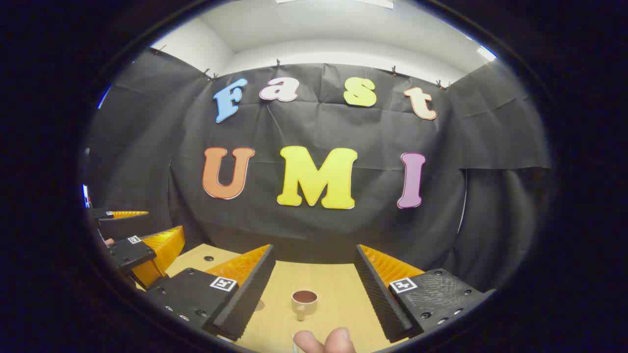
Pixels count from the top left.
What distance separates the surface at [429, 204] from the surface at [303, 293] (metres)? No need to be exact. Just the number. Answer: 0.77
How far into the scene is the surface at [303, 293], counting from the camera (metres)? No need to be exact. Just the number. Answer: 0.34
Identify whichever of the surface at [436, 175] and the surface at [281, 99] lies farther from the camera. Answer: surface at [281, 99]
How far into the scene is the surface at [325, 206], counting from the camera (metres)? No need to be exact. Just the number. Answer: 0.71
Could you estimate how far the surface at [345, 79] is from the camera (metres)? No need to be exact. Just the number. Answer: 0.85
